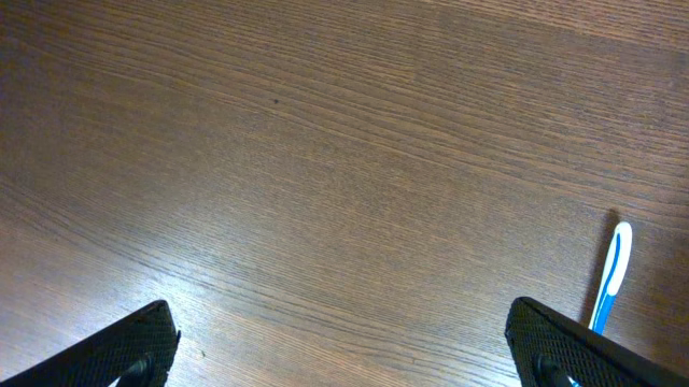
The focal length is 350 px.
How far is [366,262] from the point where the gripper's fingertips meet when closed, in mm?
184

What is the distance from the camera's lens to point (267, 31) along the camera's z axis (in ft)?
0.876

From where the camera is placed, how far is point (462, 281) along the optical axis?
26.3cm

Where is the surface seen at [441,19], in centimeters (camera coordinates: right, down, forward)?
(6.6, -12.0, 23.9)

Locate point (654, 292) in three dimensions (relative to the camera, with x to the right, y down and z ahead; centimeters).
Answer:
(21.1, 6.7, 23.6)

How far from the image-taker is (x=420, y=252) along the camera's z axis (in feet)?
0.877

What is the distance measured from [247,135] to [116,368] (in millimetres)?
230

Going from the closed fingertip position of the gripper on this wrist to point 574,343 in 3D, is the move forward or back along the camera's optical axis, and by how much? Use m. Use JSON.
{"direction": "back", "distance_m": 0.026}

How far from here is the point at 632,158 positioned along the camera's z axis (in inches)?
8.93

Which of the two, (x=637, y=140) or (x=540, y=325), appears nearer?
(x=540, y=325)

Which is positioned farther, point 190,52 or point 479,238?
point 190,52

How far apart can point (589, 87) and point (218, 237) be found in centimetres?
30.1

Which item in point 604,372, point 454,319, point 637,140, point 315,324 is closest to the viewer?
point 604,372

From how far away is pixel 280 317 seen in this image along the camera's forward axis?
302 millimetres

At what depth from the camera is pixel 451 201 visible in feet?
0.841

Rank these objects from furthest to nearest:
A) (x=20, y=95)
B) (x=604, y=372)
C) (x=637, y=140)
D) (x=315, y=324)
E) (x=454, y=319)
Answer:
(x=20, y=95) > (x=315, y=324) > (x=454, y=319) > (x=637, y=140) > (x=604, y=372)

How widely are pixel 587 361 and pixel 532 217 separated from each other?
0.200 m

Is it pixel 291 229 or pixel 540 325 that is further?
pixel 291 229

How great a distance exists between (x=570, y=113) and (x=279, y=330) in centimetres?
28.0

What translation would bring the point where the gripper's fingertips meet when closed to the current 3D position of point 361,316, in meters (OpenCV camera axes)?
(0.014, 0.066, 0.190)

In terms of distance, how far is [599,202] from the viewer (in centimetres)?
23.5

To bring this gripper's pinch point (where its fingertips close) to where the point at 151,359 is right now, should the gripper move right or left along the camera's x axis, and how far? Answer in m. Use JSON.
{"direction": "left", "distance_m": 0.046}

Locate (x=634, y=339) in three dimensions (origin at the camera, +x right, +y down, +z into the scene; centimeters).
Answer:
(20.3, 10.2, 24.3)

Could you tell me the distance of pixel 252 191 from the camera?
0.950ft

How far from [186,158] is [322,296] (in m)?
0.164

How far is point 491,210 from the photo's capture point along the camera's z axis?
0.251m

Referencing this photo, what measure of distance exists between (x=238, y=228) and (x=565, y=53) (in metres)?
0.274
